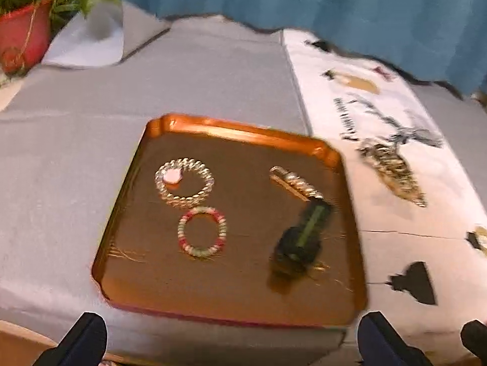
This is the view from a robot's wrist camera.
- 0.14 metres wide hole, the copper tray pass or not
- nope
